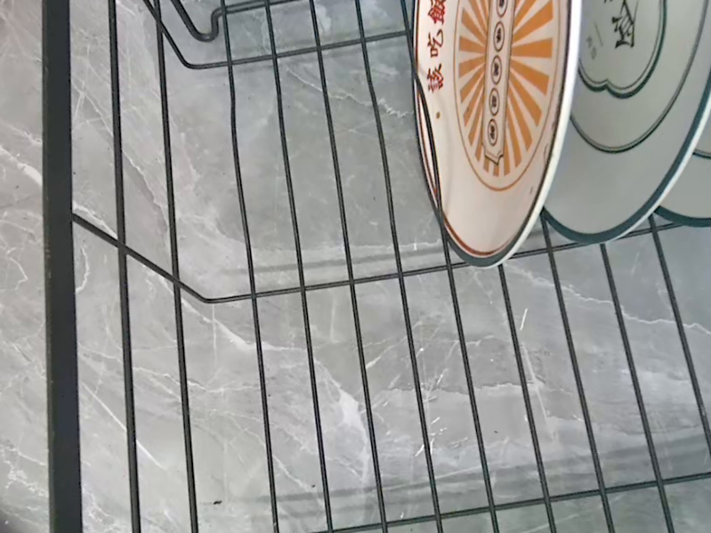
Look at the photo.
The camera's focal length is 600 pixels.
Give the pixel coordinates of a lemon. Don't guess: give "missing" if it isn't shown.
missing
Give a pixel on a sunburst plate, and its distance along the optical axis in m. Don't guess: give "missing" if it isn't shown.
499,44, 0.254 m
